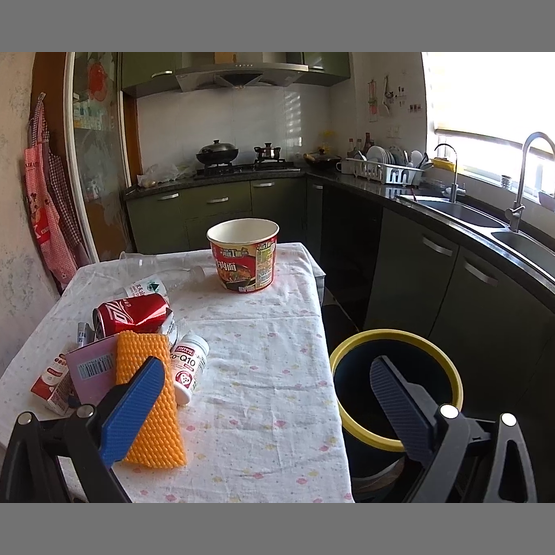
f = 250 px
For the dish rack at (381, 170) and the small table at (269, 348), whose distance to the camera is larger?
the dish rack
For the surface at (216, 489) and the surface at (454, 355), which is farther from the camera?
the surface at (454, 355)
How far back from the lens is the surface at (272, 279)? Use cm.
47.6 centimetres
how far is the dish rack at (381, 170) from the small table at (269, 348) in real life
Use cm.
124.7 centimetres
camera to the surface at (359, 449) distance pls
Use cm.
26.3 centimetres
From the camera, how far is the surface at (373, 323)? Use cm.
110.8 centimetres
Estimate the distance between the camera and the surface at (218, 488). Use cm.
16.5 centimetres
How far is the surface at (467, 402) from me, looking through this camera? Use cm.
52.7 centimetres
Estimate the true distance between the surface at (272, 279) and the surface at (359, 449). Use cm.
33.4 centimetres
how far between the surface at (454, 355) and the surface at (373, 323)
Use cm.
51.4 centimetres
